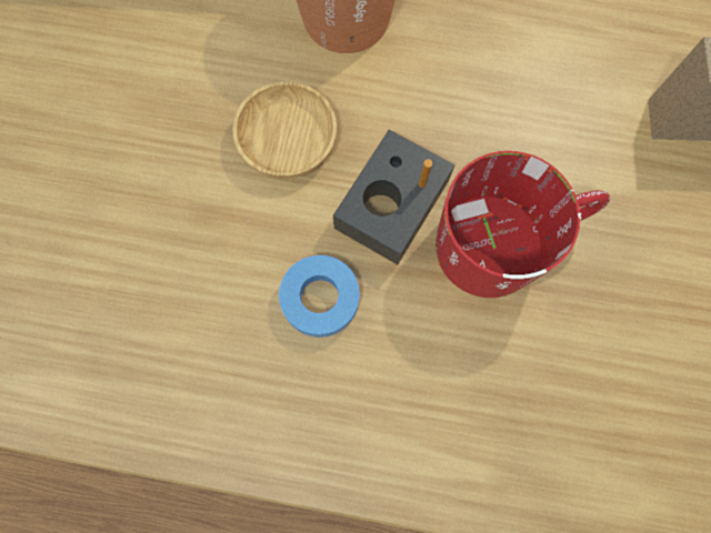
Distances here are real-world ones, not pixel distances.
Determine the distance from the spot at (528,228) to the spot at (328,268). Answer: 0.176 m
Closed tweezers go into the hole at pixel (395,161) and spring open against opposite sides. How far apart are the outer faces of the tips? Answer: 0.011 m
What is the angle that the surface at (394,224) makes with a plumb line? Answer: 90 degrees
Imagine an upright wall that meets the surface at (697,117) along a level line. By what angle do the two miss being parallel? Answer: 0 degrees
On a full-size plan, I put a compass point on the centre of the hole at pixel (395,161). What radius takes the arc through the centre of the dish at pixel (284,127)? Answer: 0.103 m
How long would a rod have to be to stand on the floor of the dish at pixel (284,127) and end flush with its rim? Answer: 0.017 m
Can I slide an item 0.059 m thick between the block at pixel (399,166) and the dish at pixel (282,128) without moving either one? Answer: No
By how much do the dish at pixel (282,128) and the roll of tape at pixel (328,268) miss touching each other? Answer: 0.073 m
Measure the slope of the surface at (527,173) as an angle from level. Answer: 88 degrees
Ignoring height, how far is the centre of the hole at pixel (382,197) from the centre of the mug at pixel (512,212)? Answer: 0.098 m
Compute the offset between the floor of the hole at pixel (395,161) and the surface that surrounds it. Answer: 0.012 m
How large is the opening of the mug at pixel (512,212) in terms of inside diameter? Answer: 0.095 m
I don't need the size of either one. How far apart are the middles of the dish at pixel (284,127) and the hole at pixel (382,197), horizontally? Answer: 0.109 m
